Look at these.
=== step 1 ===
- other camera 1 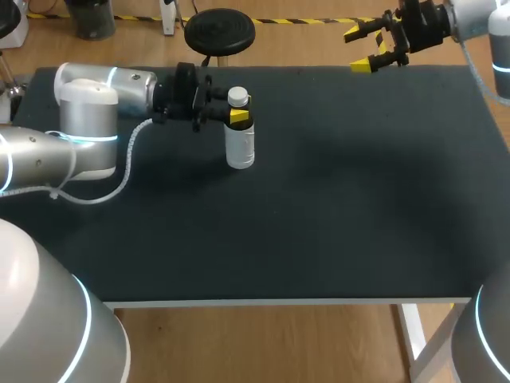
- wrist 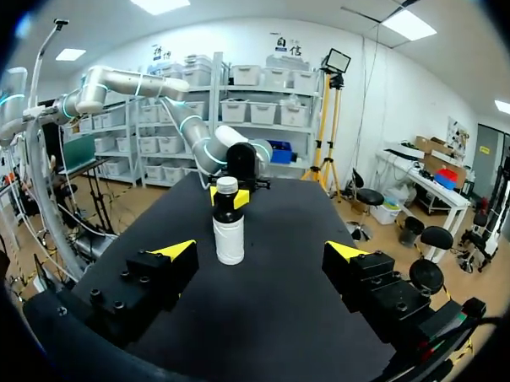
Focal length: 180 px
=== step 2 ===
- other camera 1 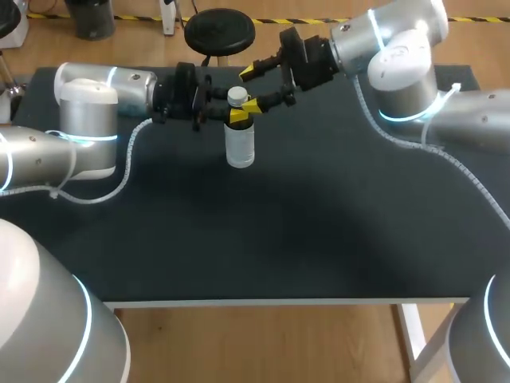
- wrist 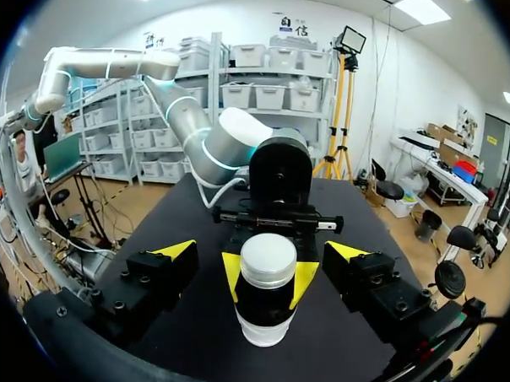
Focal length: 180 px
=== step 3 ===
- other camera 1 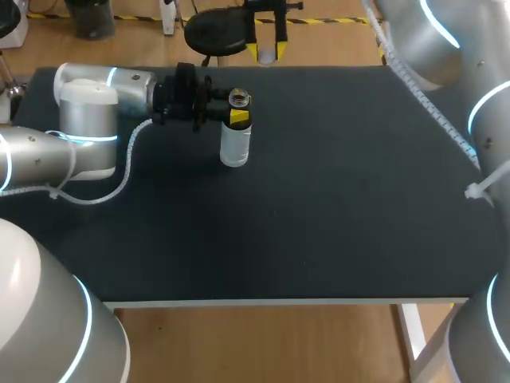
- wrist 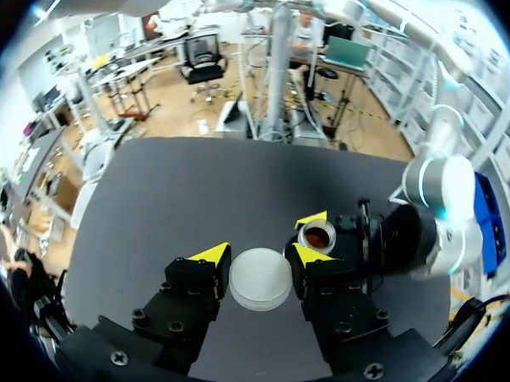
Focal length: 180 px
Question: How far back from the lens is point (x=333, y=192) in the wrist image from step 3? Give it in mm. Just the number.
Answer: 422

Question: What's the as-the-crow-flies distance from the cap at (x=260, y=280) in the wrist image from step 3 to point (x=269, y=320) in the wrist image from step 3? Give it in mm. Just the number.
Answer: 272

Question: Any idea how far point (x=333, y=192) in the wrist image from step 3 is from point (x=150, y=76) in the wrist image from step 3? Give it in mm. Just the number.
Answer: 4201

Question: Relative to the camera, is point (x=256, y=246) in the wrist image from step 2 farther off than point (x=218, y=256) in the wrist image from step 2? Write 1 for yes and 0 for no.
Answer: 0

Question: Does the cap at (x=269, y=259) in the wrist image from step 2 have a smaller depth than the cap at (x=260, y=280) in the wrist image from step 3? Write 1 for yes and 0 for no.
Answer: 0

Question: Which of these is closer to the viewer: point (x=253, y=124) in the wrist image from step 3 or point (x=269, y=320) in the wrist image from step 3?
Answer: point (x=269, y=320) in the wrist image from step 3

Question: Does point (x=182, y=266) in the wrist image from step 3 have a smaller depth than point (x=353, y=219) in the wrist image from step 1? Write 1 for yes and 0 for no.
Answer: 1

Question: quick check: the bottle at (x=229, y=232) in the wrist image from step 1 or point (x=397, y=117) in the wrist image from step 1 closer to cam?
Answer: bottle at (x=229, y=232) in the wrist image from step 1

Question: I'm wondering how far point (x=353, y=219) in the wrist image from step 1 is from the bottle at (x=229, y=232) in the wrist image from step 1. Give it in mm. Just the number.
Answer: 2071

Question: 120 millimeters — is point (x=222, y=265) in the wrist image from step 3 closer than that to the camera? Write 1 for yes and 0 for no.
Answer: 1

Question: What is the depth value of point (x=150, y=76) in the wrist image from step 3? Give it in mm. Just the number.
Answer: 2759

